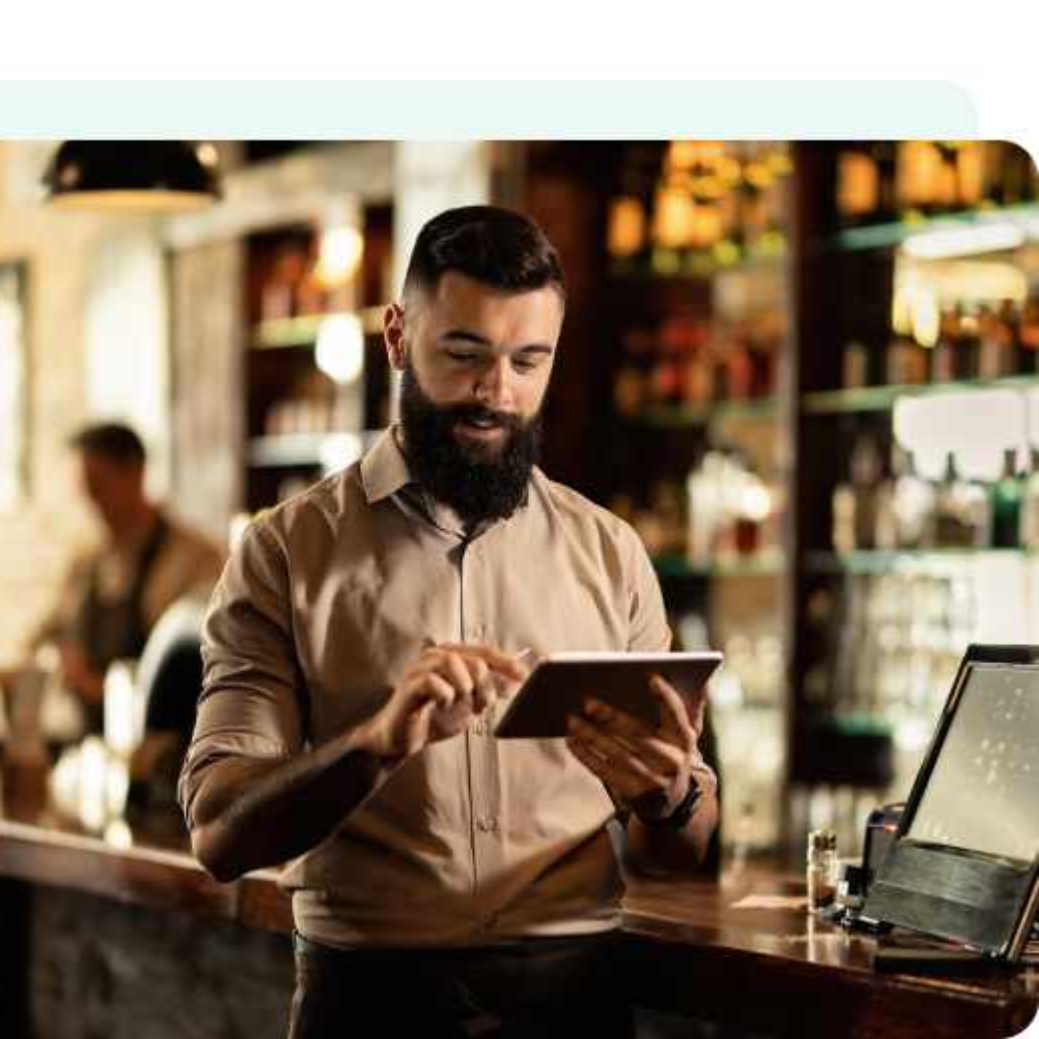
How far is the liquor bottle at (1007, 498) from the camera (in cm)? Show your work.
Edges: (1011, 449), (1002, 548)
Physical span ≈ 25.5 cm
Span in the image = sqrt((1011 - 1002)^2 + (548 - 449)^2) = 99 px
Focal length ≈ 1770 px
Depth = focal length * physical span / span in the image = 1770 * 25.5 / 99 = 455.9 cm
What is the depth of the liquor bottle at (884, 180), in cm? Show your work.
Edges: (884, 140), (884, 221)
Physical span ≈ 21.9 cm
Span in the image = 221 - 140 = 81 px
Depth = focal length * physical span / span in the image = 1770 * 21.9 / 81 = 478.6 cm
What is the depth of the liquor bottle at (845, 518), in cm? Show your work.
Edges: (843, 482), (843, 553)
Physical span ≈ 19.6 cm
Span in the image = 553 - 482 = 71 px
Depth = focal length * physical span / span in the image = 1770 * 19.6 / 71 = 488.6 cm
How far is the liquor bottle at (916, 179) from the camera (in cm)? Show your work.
Edges: (919, 141), (919, 216)
Physical span ≈ 19.9 cm
Span in the image = 216 - 141 = 75 px
Depth = focal length * physical span / span in the image = 1770 * 19.9 / 75 = 469.6 cm
